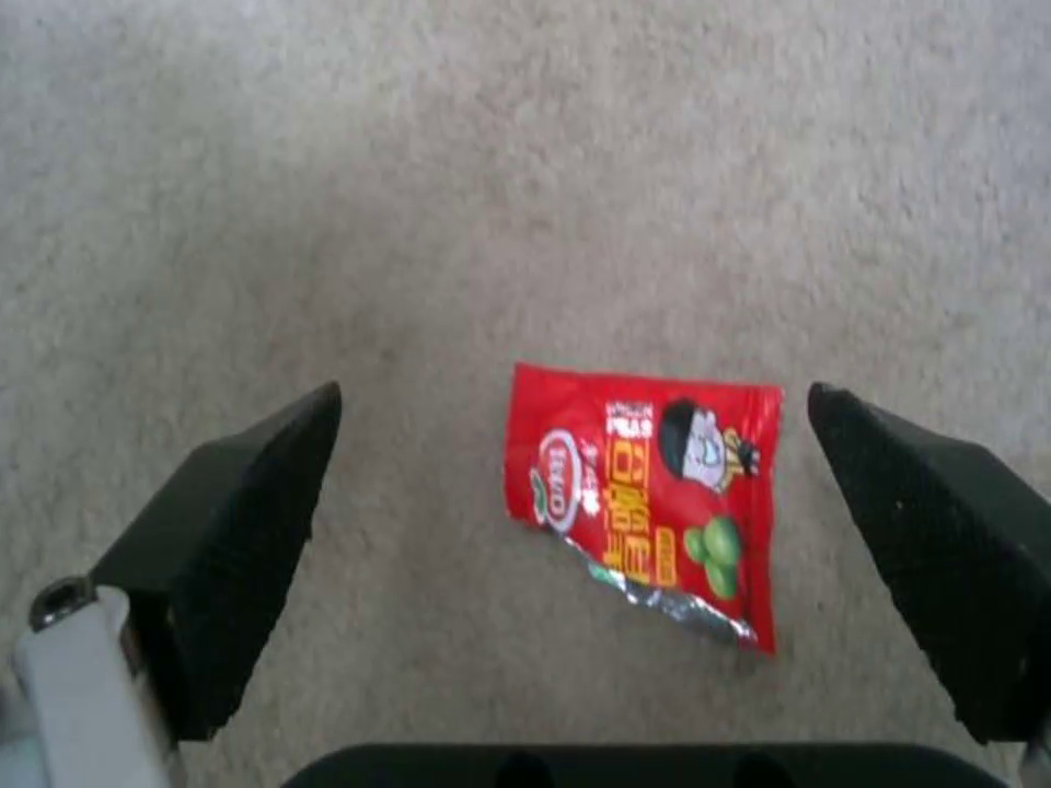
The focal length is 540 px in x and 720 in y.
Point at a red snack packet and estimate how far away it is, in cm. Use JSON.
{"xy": [647, 472], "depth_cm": 13.8}
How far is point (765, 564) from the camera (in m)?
0.131
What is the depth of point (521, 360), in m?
0.161
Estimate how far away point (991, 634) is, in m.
0.075
